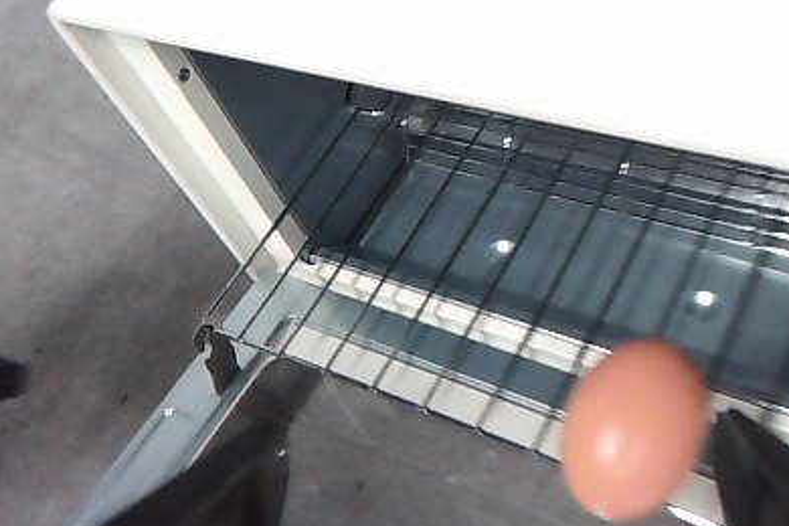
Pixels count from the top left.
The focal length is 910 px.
1. Scanning the image from left to right, would you reach the egg @ [636, 431] after or before the gripper?
After.
2. To tow the egg @ [636, 431] further from the centre of the photo, which side of it should the rope be tied to, right or left?
Right.
